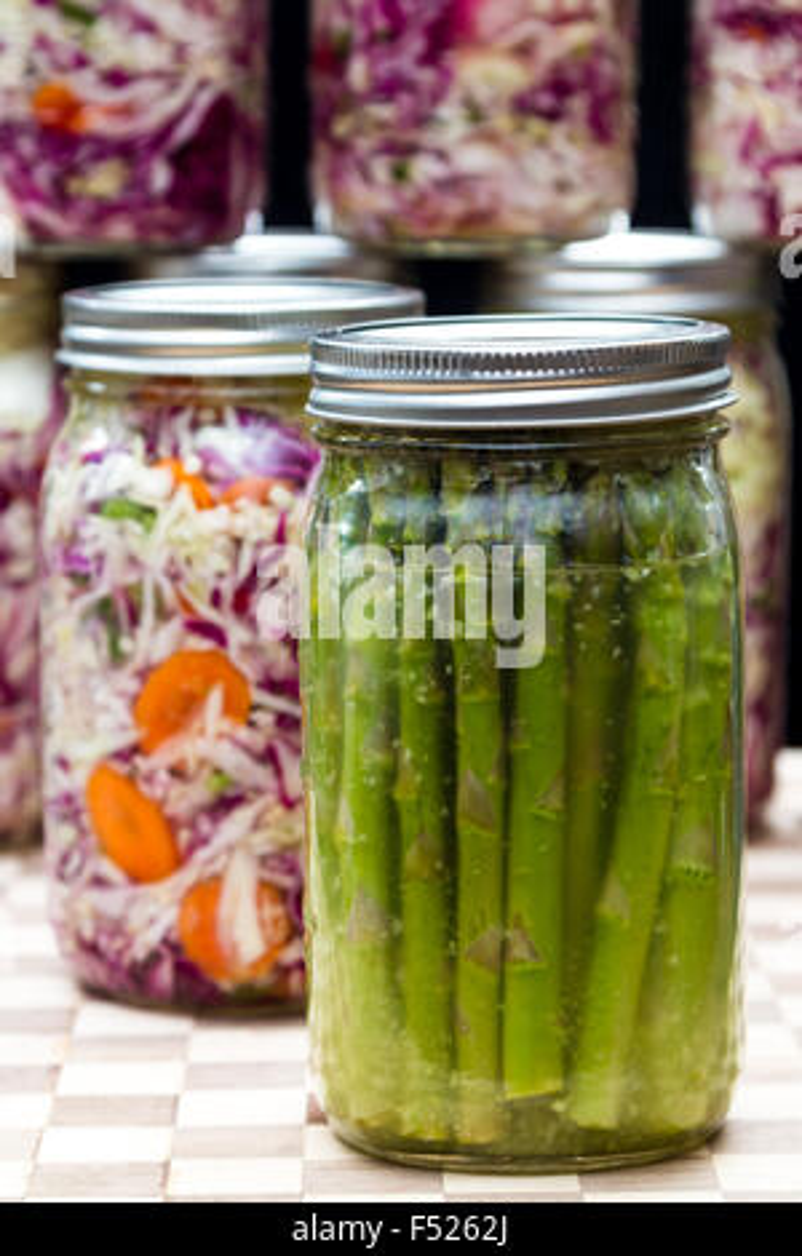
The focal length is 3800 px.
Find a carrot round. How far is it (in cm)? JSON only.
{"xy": [188, 696], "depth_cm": 92.9}
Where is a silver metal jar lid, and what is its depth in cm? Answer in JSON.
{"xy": [519, 370], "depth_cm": 80.3}
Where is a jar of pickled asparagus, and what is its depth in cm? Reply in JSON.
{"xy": [519, 741], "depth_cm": 80.9}
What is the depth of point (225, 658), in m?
0.926
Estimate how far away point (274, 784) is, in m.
0.933
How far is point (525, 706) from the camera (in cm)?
80.8
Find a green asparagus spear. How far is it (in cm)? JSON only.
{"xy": [477, 821], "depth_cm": 81.3}
